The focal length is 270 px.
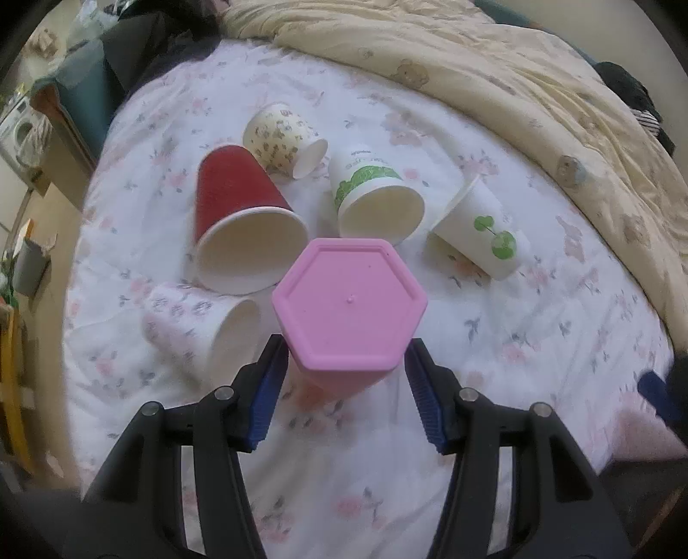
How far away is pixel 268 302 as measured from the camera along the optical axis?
212 mm

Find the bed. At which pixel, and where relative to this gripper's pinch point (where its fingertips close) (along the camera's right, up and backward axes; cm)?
(538, 344), offset (19.0, -3.3, -7.4)

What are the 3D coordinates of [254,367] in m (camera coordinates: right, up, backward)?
(-0.034, -0.034, -0.090)

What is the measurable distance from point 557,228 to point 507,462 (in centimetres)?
27.6

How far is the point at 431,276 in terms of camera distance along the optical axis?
230 mm

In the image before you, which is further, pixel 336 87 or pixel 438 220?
pixel 336 87

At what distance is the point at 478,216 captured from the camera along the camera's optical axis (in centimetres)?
19.4

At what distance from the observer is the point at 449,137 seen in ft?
0.990

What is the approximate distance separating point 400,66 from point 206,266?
420 mm

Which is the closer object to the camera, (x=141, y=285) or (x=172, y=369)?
(x=172, y=369)

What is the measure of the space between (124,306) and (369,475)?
26.3cm

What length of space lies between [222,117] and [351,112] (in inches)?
7.48

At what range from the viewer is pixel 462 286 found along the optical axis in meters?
0.227

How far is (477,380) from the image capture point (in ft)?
0.625

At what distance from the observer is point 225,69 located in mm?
363

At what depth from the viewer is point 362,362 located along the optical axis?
7.7 cm

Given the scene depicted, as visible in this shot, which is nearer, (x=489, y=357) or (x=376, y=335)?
(x=376, y=335)

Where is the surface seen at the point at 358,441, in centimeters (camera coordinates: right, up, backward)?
(0.9, -12.4, -17.1)
